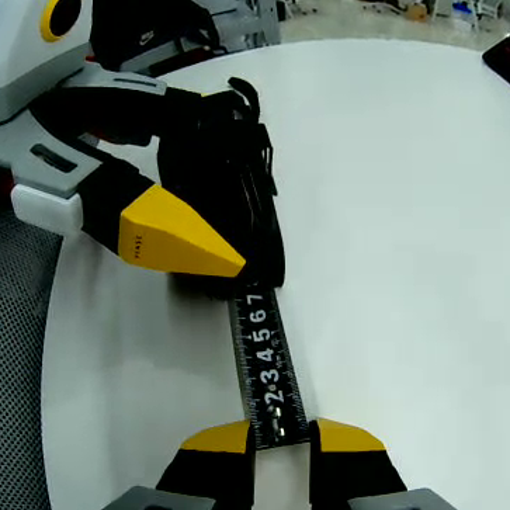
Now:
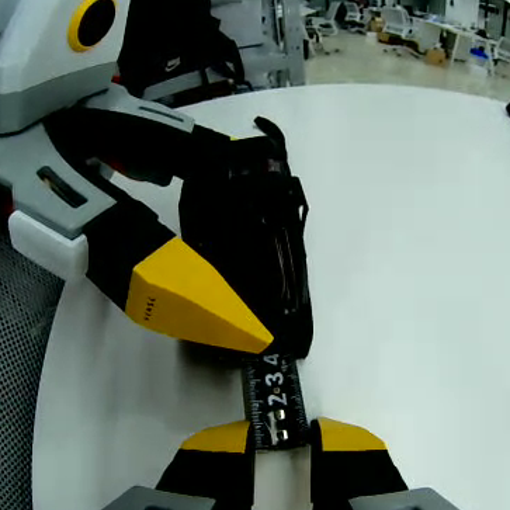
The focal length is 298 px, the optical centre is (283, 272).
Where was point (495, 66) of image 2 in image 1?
[479, 21]
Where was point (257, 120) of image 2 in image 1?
[231, 80]
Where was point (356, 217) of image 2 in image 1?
[331, 160]
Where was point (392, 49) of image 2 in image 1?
[372, 6]
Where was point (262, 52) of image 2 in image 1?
[236, 17]
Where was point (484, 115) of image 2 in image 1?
[460, 65]
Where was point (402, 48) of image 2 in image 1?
[382, 5]
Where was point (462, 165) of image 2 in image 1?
[436, 109]
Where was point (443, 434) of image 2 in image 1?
[427, 358]
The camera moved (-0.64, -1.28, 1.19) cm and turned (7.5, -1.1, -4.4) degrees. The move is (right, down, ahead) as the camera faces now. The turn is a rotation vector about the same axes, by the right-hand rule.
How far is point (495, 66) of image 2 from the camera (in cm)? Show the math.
In image 1: (479, 21)
Lens distortion: too large to triangulate
Estimated depth ≈ 261.3 cm
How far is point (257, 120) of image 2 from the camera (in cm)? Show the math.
In image 1: (231, 80)
Lens distortion: too large to triangulate
Estimated depth ≈ 32.0 cm
